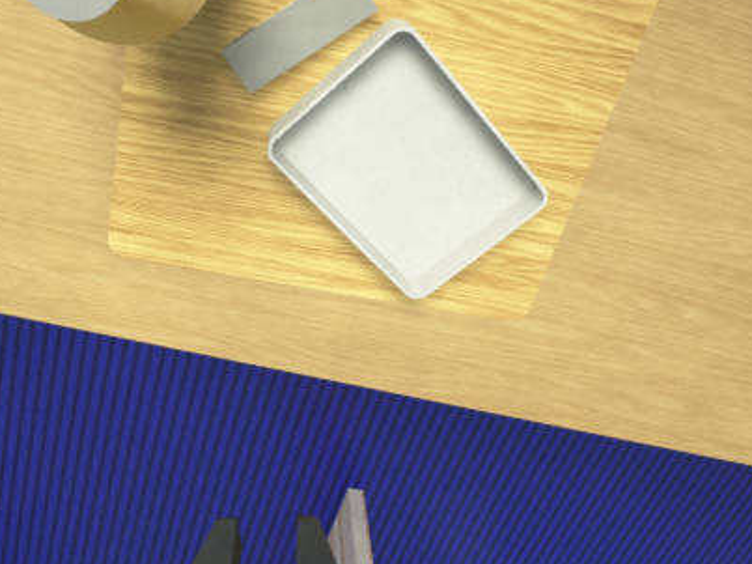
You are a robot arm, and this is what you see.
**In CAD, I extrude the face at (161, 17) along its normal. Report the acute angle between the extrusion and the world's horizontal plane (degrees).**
28

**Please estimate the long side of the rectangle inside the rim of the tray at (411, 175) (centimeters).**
13.3

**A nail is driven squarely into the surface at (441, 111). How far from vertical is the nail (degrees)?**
0

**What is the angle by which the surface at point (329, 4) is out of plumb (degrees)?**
90

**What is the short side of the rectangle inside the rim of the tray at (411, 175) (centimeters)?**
9.8

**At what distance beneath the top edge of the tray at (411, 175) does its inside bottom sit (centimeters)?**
2.1

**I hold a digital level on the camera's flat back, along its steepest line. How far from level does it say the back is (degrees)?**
31

